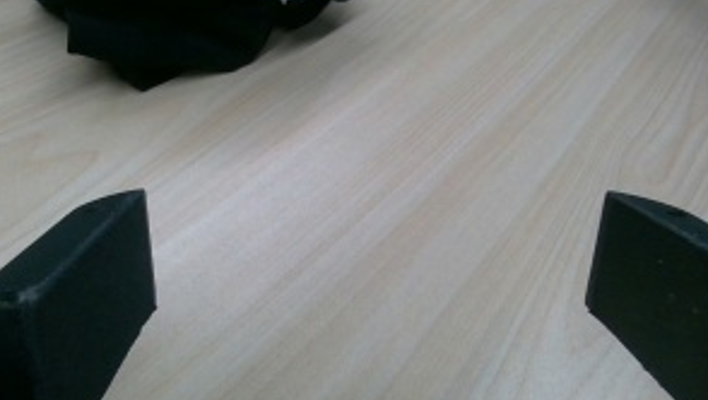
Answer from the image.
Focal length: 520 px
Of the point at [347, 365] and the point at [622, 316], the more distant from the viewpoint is the point at [347, 365].
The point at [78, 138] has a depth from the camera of 19.1 centimetres.
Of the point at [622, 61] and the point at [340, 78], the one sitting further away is the point at [622, 61].
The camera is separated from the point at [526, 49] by 27.1 centimetres.
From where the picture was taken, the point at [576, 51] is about 27.6 centimetres away.
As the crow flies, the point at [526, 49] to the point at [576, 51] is 2.8 centimetres.
